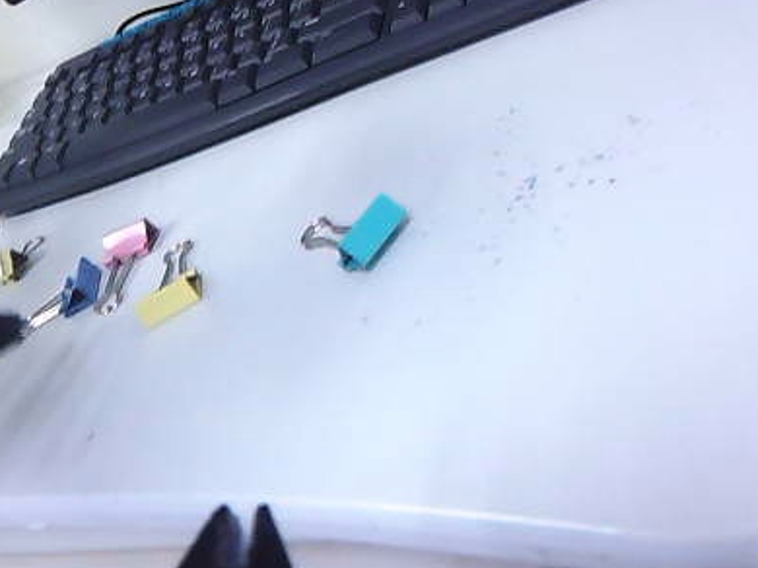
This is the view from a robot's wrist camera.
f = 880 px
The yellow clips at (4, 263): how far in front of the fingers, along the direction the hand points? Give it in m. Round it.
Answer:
0.30
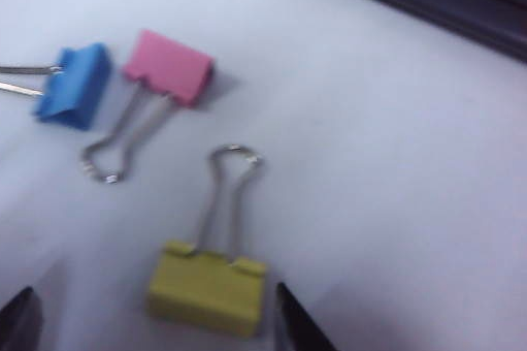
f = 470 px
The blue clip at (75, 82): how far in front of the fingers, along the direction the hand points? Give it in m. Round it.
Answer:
0.06
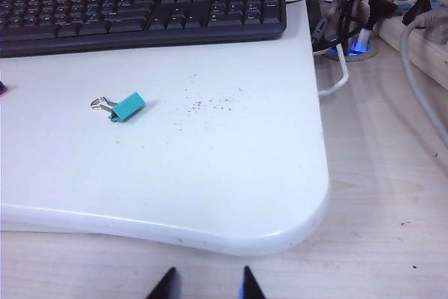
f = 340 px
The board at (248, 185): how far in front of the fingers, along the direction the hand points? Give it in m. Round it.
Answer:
0.10
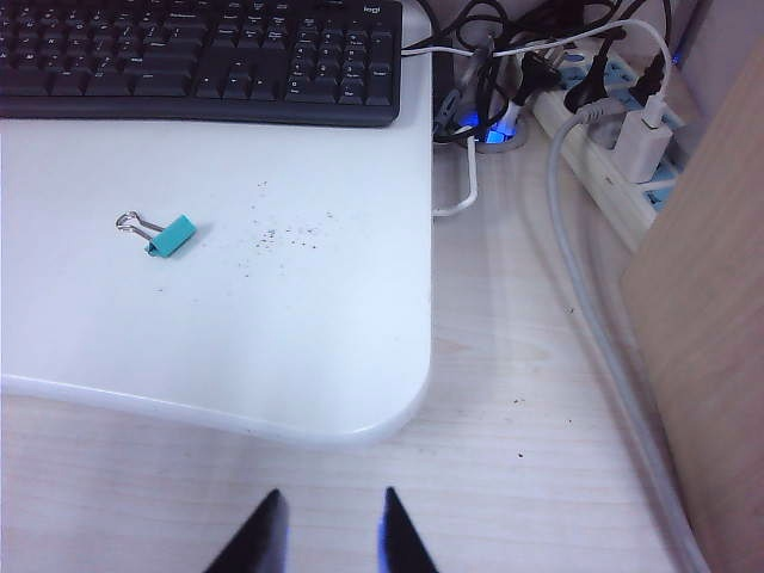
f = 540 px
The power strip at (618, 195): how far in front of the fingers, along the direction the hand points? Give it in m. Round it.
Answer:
0.32
